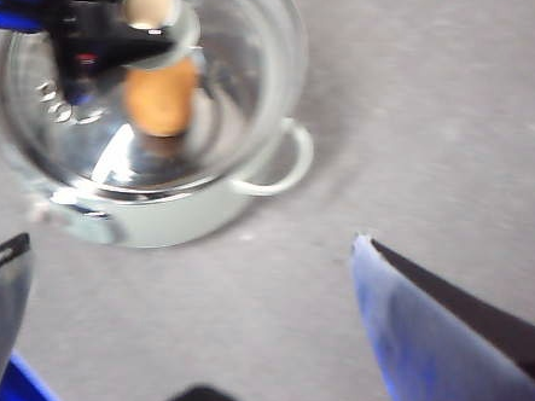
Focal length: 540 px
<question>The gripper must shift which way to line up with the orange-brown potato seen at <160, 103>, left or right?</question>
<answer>Left, no doubt.</answer>
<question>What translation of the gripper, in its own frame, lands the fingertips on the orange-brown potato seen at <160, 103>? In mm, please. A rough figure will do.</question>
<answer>The fingertips will meet the orange-brown potato seen at <160, 103> after a gripper-frame move of 29 millimeters left, 66 millimeters down and 334 millimeters forward.</answer>
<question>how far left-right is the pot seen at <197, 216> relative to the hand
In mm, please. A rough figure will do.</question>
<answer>Something like 3 millimeters right.</answer>
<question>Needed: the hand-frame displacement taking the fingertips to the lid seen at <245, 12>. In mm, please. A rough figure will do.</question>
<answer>Go 45 millimeters right, 8 millimeters up and 357 millimeters forward.</answer>
